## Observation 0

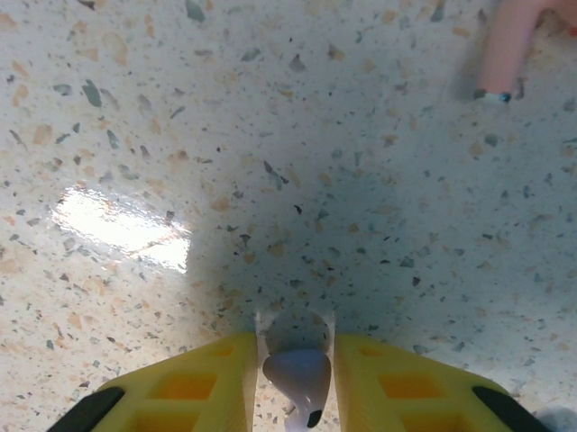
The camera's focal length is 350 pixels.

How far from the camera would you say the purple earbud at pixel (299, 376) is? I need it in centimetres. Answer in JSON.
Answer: {"value_cm": 8.3}
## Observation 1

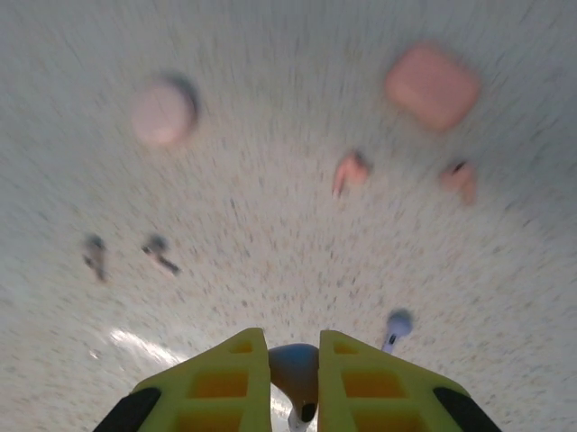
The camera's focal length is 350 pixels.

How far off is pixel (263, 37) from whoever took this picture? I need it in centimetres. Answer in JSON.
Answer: {"value_cm": 26.6}
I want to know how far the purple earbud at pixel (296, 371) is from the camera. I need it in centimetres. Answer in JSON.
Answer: {"value_cm": 8.3}
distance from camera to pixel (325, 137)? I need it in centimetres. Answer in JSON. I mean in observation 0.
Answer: {"value_cm": 7.3}
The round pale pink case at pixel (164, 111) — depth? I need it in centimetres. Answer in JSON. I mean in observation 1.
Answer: {"value_cm": 25.2}
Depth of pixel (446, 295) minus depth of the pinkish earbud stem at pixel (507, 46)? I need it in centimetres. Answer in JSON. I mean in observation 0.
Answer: {"value_cm": 2.4}
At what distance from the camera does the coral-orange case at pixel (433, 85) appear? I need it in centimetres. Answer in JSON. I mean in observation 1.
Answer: {"value_cm": 23.2}
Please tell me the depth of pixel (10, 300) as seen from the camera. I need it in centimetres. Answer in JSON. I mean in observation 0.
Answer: {"value_cm": 8.9}
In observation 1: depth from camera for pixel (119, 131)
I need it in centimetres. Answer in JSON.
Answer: {"value_cm": 27.5}
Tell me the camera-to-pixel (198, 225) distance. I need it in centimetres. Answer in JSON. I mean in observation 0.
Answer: {"value_cm": 8.0}
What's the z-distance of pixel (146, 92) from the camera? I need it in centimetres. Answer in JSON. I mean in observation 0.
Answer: {"value_cm": 7.0}
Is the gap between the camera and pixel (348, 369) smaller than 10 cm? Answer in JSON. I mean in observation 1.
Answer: {"value": true}
